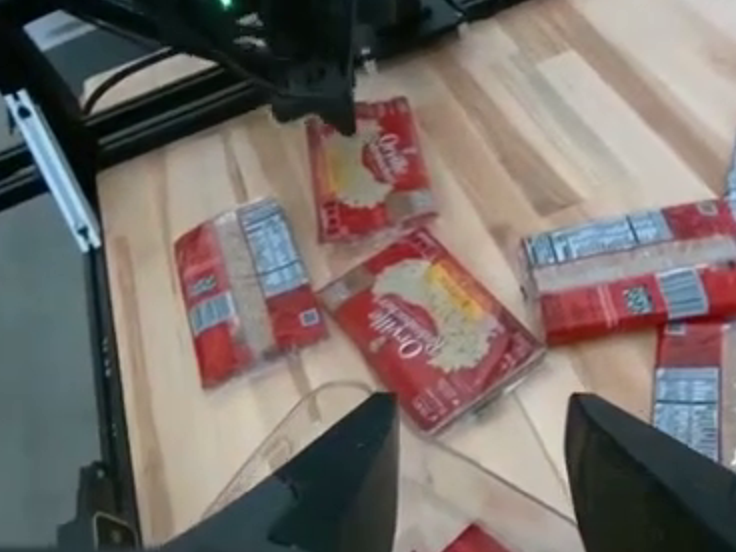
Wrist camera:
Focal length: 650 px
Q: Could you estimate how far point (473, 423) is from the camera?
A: about 17.0 inches
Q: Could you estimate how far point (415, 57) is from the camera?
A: about 27.4 inches
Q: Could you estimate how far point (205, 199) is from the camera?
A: about 25.0 inches
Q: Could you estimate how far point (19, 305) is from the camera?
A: about 74.7 inches
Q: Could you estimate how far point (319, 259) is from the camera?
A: about 21.9 inches
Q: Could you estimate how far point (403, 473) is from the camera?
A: about 16.7 inches
